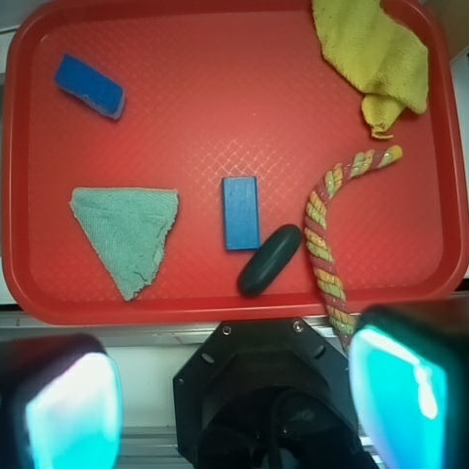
Q: If a push sent the blue sponge sliding toward the smooth blue block located at (241,212), which direction would it head from the camera's viewpoint, left or right?
A: right
Q: To push the light blue-grey cloth located at (128,235) aside, should the gripper travel along the left or right part of the frame?
A: left
Q: Pushing the blue sponge in a straight line until it touches the smooth blue block located at (241,212): which way does the blue sponge travel in the camera's view, right or left?
A: right
Q: If the photo were read like a map with north at the top, which of the smooth blue block located at (241,212) or the blue sponge would be further south?
A: the smooth blue block
Q: With y measured upward from the image's bottom edge, is the y of the blue sponge greater than the y of the smooth blue block located at (241,212)?
A: yes
